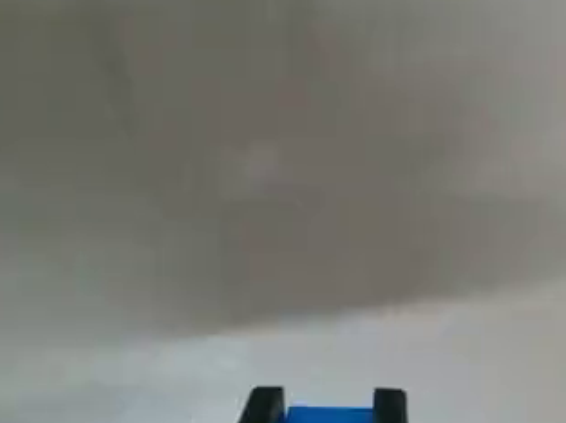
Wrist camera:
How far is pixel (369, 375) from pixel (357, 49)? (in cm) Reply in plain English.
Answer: The direct distance between pixel (369, 375) and pixel (357, 49) works out to 10.3 cm.
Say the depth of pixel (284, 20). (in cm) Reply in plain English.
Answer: The depth of pixel (284, 20) is 18.5 cm.
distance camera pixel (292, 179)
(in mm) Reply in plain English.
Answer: Pixel (292, 179) lies at roughly 201 mm from the camera.
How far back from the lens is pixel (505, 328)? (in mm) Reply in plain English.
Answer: Relative to the camera, pixel (505, 328) sits at a depth of 218 mm.
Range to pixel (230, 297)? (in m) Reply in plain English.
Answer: The camera sees pixel (230, 297) at a depth of 0.215 m.
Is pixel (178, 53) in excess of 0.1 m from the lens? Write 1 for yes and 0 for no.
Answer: 1
